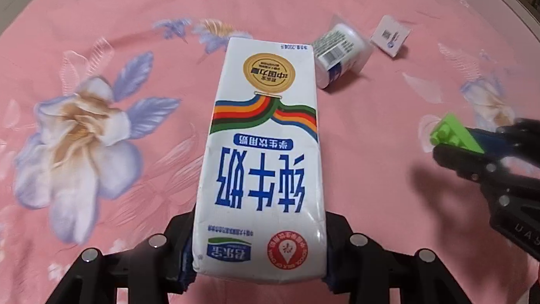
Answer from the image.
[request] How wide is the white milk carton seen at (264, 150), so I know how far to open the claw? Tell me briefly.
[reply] The white milk carton seen at (264, 150): about 4.7 centimeters.
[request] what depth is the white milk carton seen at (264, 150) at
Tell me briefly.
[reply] Approximately 9.6 centimeters.
